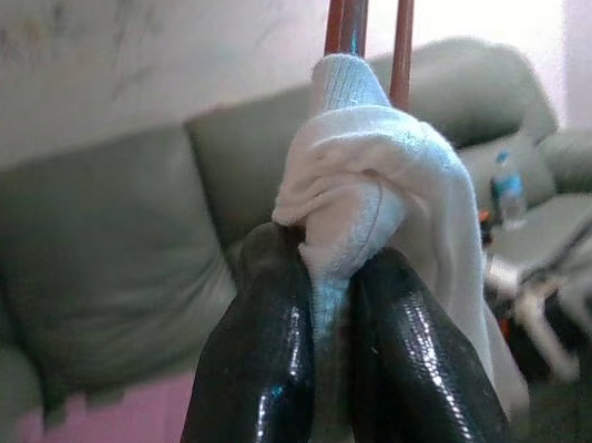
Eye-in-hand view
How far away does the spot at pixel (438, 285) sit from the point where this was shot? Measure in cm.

9.0 cm.

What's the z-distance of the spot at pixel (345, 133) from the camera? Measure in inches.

3.2 in.

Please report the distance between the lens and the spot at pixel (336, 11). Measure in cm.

11.3 cm.

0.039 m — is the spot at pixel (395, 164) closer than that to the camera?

No.

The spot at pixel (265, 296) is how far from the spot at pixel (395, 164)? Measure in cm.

3.4 cm.

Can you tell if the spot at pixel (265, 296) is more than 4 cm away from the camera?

Yes.

